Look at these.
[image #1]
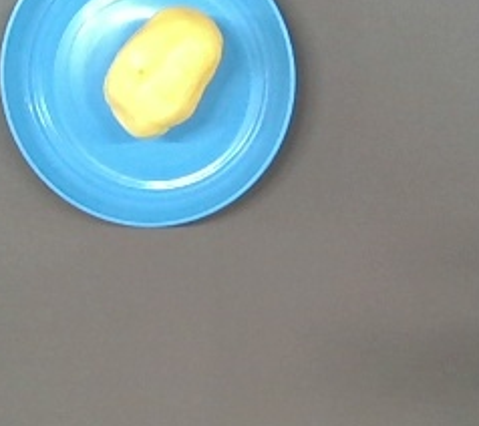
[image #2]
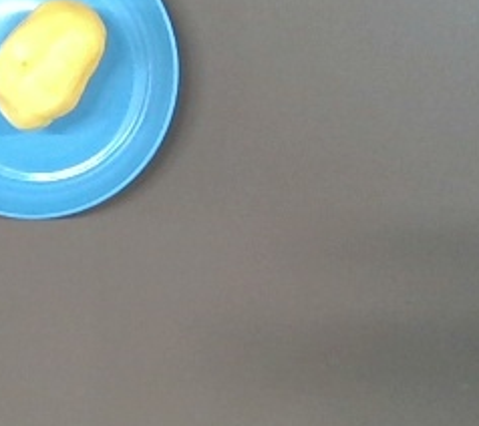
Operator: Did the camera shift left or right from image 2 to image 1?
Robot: Left.
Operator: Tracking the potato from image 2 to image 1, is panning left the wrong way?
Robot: Yes.
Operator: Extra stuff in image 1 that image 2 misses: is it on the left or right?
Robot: Left.
